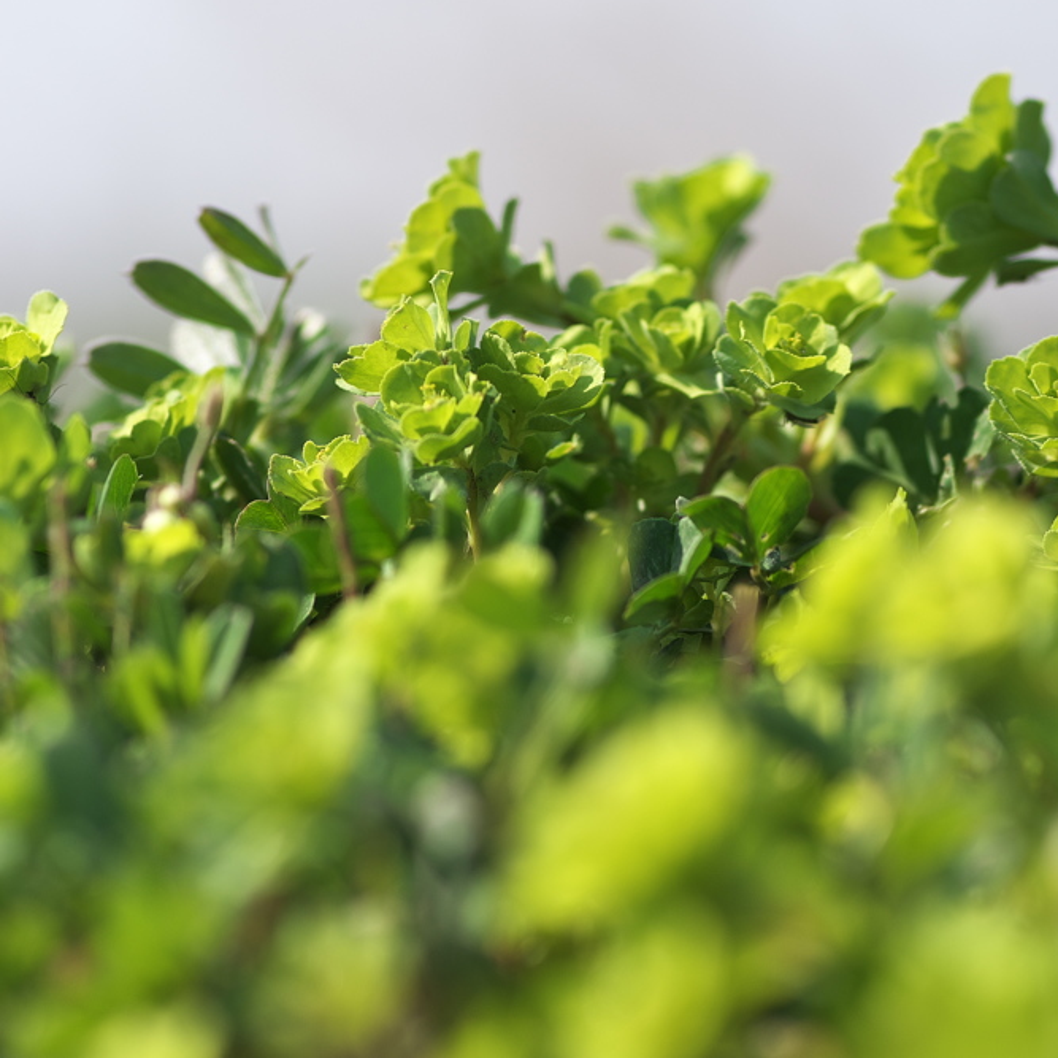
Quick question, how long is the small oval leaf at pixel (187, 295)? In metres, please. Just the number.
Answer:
0.018
